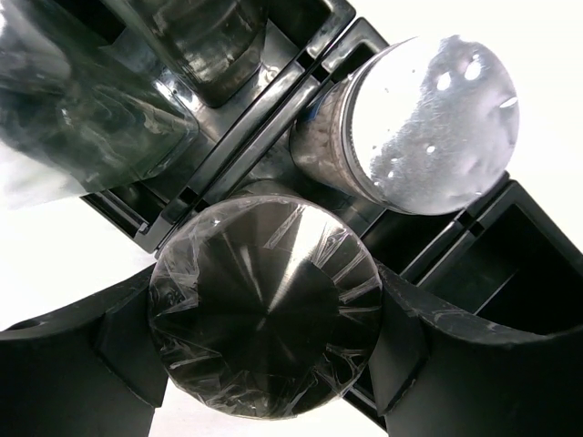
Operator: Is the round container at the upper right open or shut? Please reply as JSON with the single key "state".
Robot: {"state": "shut"}
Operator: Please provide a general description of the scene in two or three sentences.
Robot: A gripper's dark fingers are positioned on either side of a round, dark, shiny object that appears to be covered in clear film. Behind it are black bins on a white surface, along with a container with a silver top at the upper right and dark, greenish, translucent items at the upper left.
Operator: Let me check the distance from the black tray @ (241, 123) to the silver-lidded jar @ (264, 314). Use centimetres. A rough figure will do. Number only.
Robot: 11
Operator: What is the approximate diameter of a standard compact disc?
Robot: About 12 centimetres.
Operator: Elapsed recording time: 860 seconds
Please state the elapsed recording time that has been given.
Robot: The elapsed recording time is 860 seconds.
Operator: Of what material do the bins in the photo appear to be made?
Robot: The bins appear to be made of plastic.
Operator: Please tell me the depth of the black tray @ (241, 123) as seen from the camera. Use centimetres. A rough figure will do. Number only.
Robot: 18
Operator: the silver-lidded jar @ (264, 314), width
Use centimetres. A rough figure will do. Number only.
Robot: 7
